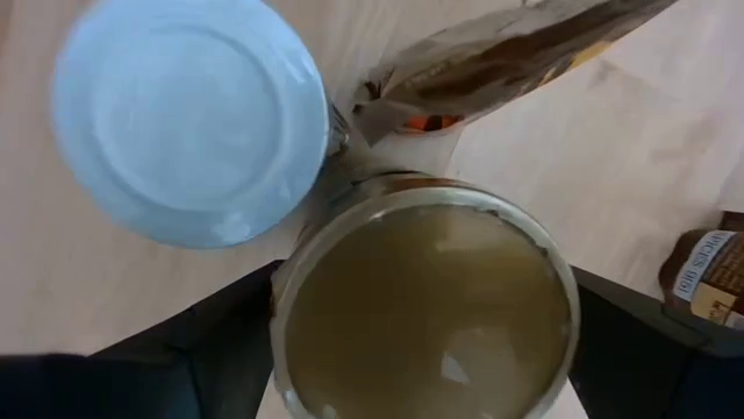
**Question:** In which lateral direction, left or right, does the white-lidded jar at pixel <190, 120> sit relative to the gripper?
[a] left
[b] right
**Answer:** a

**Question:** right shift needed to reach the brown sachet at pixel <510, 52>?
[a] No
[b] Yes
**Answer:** b

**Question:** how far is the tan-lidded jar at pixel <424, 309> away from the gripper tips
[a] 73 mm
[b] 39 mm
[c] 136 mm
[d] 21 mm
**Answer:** b

